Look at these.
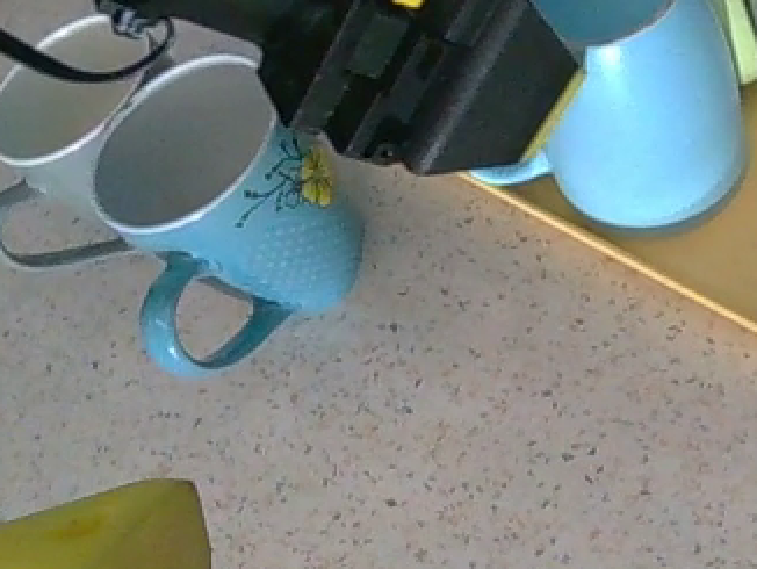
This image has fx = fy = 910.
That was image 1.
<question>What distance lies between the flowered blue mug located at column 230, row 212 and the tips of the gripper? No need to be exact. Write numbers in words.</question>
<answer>twenty-five centimetres</answer>
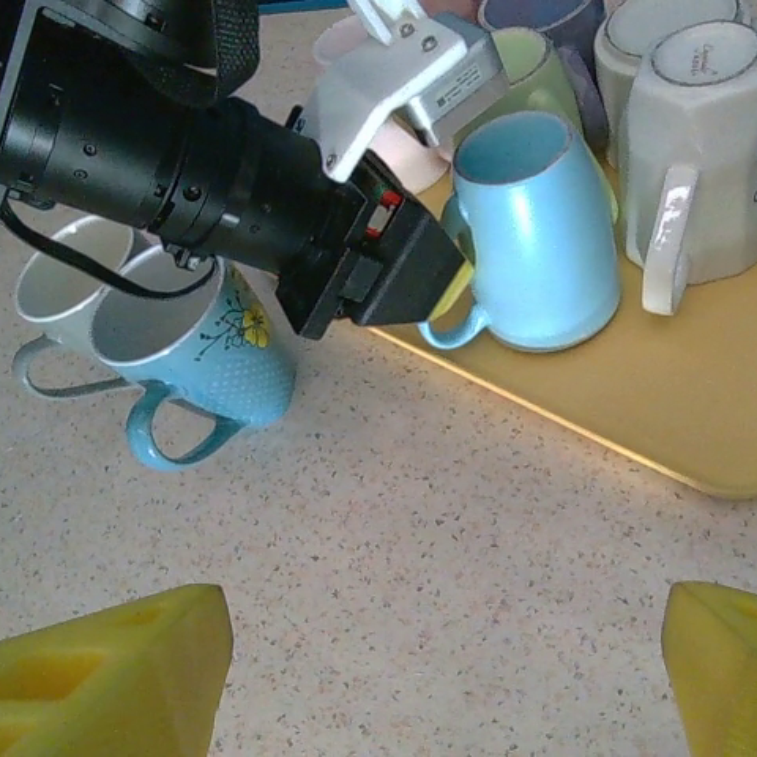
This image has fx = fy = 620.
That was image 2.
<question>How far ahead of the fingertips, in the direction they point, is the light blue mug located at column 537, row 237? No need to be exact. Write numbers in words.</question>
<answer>twenty-two centimetres</answer>
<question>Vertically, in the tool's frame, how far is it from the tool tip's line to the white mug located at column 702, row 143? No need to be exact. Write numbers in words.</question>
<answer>up: five centimetres</answer>
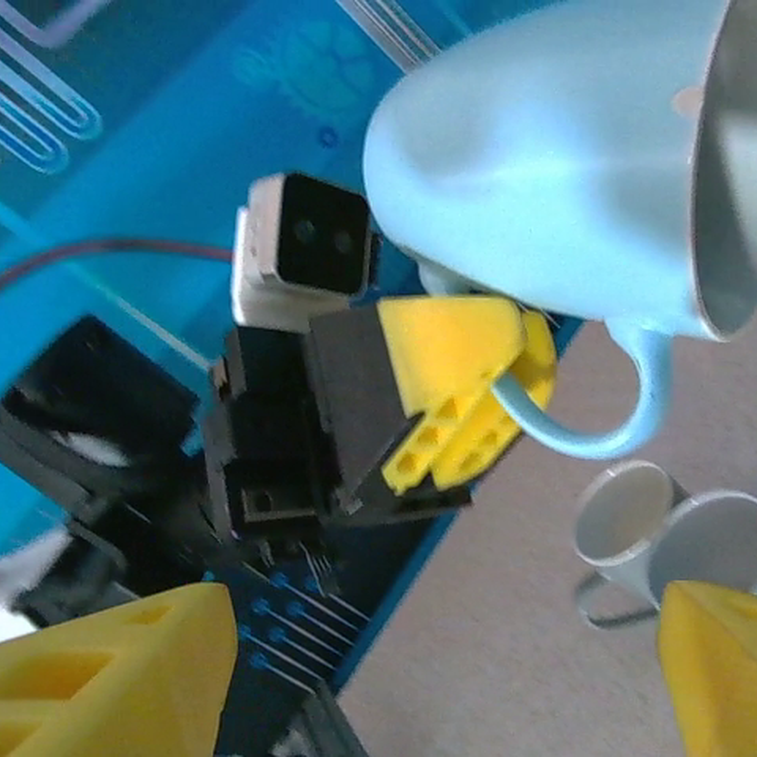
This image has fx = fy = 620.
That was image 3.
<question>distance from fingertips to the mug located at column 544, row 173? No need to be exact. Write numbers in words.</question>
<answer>nine centimetres</answer>
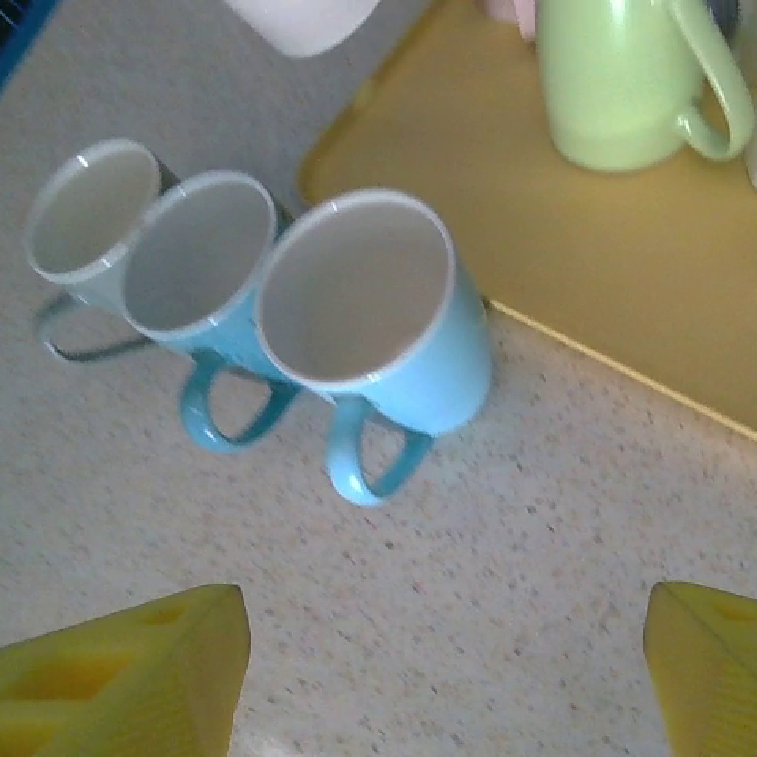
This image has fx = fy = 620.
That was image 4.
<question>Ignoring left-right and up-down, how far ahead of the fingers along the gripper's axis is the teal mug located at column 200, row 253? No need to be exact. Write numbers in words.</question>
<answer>twenty-four centimetres</answer>
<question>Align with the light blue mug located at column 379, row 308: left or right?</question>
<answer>left</answer>
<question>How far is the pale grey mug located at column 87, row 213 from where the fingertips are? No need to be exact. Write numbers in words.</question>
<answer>thirty-three centimetres</answer>
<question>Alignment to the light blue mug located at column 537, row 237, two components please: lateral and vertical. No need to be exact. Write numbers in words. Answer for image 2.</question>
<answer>right: four centimetres, then up: one centimetre</answer>
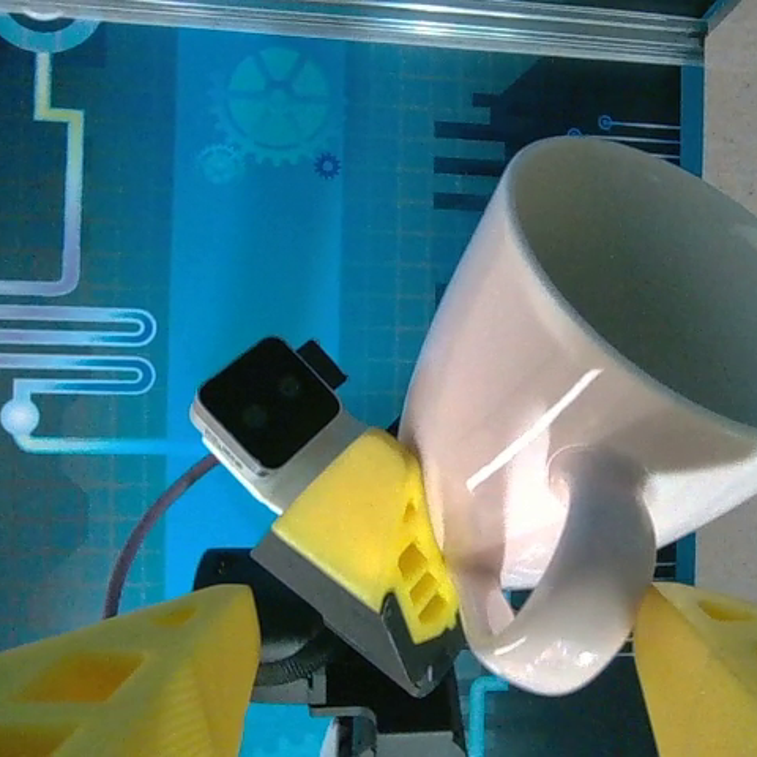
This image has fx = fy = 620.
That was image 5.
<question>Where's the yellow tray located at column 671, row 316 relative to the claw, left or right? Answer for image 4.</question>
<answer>right</answer>
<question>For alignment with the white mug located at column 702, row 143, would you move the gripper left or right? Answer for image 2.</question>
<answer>right</answer>
